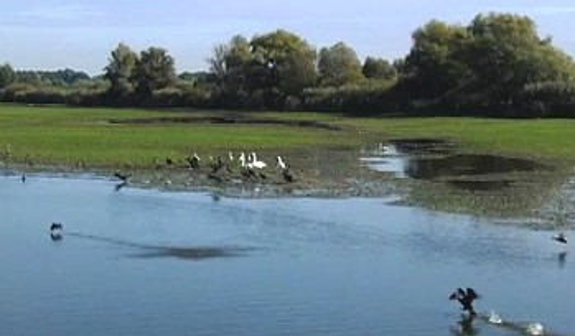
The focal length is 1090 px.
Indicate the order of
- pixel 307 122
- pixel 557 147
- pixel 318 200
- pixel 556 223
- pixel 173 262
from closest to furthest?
pixel 173 262 < pixel 556 223 < pixel 318 200 < pixel 557 147 < pixel 307 122

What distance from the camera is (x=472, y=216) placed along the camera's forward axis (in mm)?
22583

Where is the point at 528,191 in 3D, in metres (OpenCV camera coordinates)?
(5.82, 0.57, 27.12)

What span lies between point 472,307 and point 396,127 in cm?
4693

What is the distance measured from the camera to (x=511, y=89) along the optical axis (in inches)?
2928

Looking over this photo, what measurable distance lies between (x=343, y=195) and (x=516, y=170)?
8521mm

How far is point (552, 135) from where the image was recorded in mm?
48397

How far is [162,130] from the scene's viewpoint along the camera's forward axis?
175 ft

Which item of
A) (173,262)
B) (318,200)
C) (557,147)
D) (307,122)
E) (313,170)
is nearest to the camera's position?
(173,262)

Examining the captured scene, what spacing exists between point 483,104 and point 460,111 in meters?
1.89

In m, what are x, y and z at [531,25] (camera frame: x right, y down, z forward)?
(16.81, -9.87, 76.97)

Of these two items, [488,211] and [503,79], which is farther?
[503,79]

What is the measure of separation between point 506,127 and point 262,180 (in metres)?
29.9

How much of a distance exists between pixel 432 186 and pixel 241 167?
560cm

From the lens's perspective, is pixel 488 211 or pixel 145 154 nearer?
pixel 488 211

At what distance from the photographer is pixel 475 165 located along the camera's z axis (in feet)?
115

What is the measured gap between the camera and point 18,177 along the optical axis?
31.1 metres

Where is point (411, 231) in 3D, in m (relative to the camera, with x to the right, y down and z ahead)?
(2.28, 1.17, 20.52)

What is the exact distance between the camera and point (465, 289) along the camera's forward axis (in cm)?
1520

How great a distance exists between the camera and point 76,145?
41436mm

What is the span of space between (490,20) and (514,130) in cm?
2571

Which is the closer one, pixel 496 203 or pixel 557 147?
pixel 496 203

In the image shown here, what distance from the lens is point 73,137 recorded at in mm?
46850
